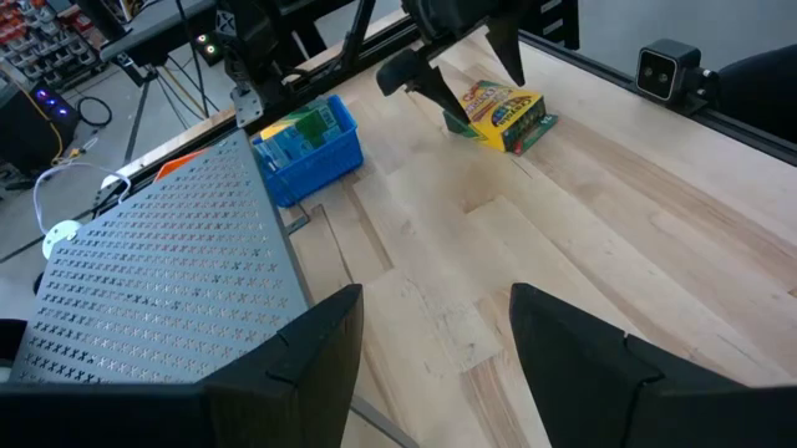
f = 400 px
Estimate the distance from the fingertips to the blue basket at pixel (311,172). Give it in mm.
416
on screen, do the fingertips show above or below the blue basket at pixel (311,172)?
below
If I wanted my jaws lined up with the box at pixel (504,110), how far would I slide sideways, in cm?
right 10.1
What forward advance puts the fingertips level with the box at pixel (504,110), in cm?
36.2
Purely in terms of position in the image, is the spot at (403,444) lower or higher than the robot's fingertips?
lower
